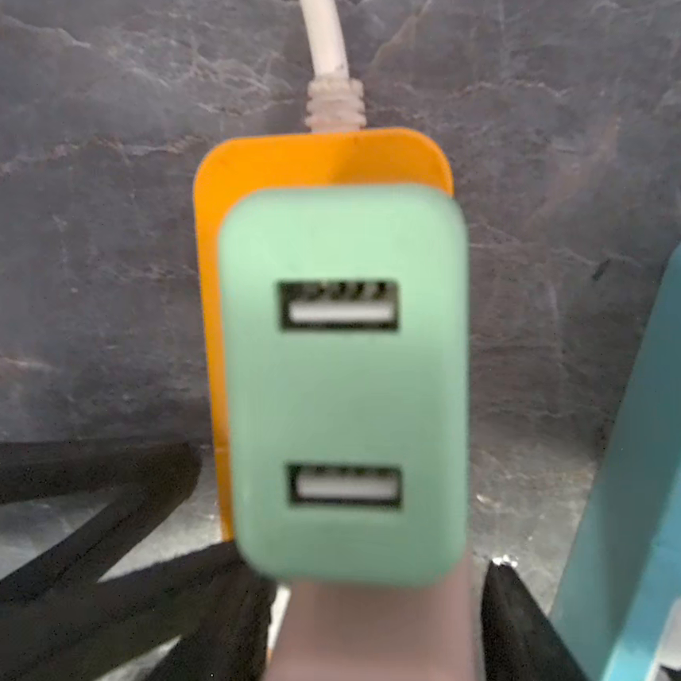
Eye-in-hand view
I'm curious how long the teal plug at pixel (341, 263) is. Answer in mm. Probably 39 millimetres.
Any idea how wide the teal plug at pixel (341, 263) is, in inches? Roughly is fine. roughly 1 inch
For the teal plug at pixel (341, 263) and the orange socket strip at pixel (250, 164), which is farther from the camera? The orange socket strip, by depth.
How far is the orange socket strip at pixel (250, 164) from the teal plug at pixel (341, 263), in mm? About 54 millimetres.
